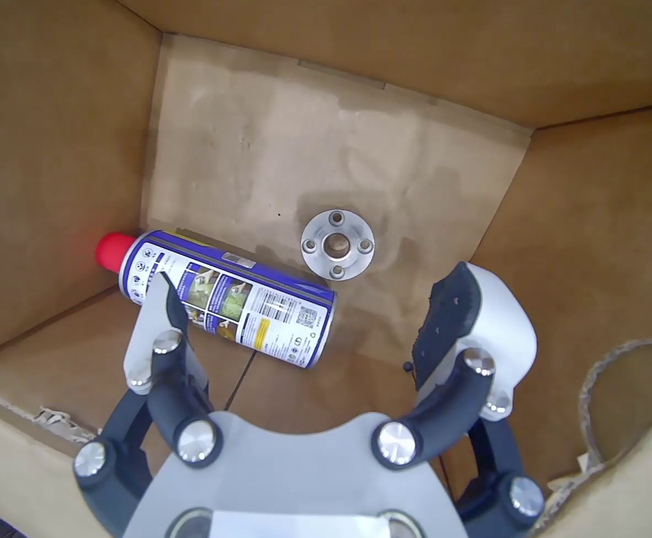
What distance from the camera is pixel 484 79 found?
138mm

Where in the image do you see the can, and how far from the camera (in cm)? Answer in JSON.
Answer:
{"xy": [223, 301], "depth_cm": 18.0}

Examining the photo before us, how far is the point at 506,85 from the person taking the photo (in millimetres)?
137

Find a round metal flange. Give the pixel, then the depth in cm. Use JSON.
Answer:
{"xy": [339, 245], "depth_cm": 20.3}

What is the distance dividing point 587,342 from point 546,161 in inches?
4.70

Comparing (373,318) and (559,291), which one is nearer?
(559,291)

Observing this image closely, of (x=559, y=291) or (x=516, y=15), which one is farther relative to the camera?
(x=559, y=291)

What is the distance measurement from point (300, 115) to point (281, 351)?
0.177m

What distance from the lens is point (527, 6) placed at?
3.10 inches

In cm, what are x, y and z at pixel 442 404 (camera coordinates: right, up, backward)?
(2.9, -3.4, -6.6)

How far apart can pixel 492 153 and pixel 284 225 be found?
0.557 ft

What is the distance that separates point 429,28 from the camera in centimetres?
10.8

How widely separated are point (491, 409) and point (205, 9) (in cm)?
22.7

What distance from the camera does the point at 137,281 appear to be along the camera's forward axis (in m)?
0.178

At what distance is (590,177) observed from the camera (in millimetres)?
131

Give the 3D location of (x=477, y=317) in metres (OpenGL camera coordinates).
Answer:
(0.043, -0.014, -0.076)

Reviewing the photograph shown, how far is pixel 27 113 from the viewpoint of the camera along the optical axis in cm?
11.5

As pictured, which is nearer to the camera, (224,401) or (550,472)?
(550,472)

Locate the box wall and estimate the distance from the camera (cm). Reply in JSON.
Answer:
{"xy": [47, 143], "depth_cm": 13.2}

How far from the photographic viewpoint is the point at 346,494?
0.164ft
